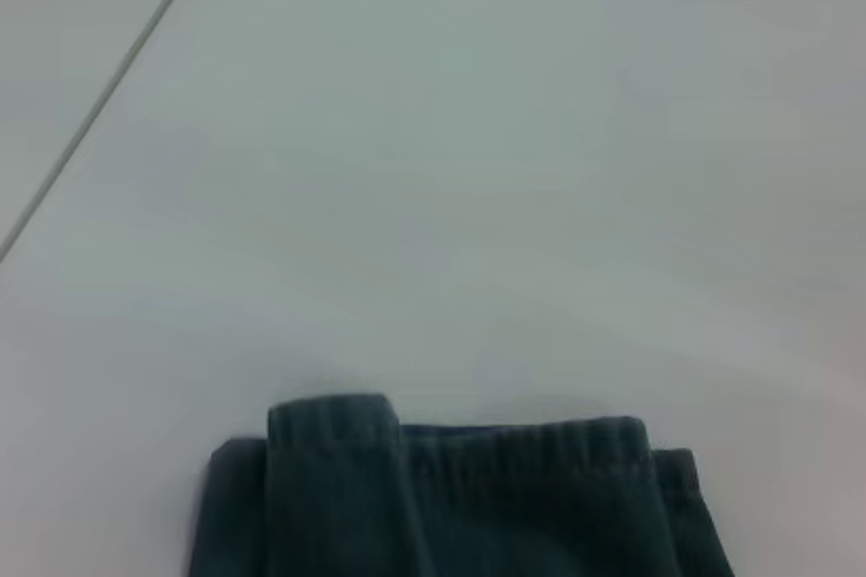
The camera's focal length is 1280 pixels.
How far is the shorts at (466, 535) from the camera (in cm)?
46.7
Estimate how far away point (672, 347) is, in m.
0.530
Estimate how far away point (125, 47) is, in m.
0.658
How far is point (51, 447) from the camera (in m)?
0.521
